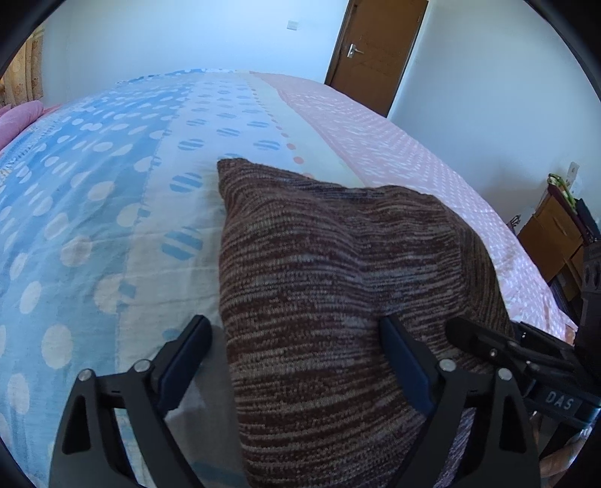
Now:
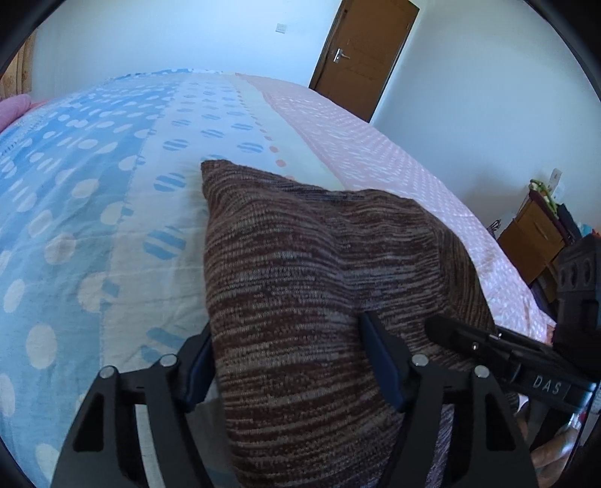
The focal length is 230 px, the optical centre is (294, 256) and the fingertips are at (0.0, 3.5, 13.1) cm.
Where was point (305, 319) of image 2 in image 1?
[321, 325]
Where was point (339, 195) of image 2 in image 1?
[358, 192]
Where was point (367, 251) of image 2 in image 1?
[388, 251]
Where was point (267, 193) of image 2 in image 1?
[284, 193]
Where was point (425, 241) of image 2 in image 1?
[447, 240]
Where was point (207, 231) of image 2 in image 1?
[224, 231]
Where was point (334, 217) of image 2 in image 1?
[353, 216]
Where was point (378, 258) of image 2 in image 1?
[399, 258]
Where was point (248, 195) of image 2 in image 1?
[265, 195]
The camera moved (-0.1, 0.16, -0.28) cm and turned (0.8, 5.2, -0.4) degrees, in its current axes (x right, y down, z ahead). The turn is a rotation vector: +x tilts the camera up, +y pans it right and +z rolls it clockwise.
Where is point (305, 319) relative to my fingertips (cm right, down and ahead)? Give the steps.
Same point in image 1: (321, 325)
Lens distortion: small
Corrected for the turn = (321, 325) rotated by (-0.8, -5.2, 0.4) degrees = (300, 328)
Shift in y = 328 − 319 = 9 px, too small to triangulate
Depth by eye ≈ 8.7 cm
Right of the camera = (x − centre x) × depth ÷ focal length = (305 − 294) × 8.7 ÷ 230 = 0.4 cm
Down from the camera = (y − centre y) × depth ÷ focal length = (319 − 256) × 8.7 ÷ 230 = 2.4 cm
Offset = (right, down, depth) − fingertips = (0.4, 2.4, 8.7) − (0.0, 3.5, 13.1) = (0.4, -1.1, -4.4) cm
Between the fingers? no
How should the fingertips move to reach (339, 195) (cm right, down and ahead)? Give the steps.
Same point in image 1: (358, 192)
Lens distortion: small
Corrected for the turn = (358, 192) rotated by (-0.8, -5.2, 0.4) degrees = (336, 197)
Shift in x = 336 − 339 = -3 px, too small to triangulate
Depth by eye ≈ 16.3 cm
Right of the camera ≈ 3.3 cm
Down from the camera ≈ -4.5 cm
Offset = (right, down, depth) − fingertips = (3.3, -4.5, 16.3) − (0.0, 3.5, 13.1) = (3.3, -8.0, 3.2) cm
Between the fingers? no
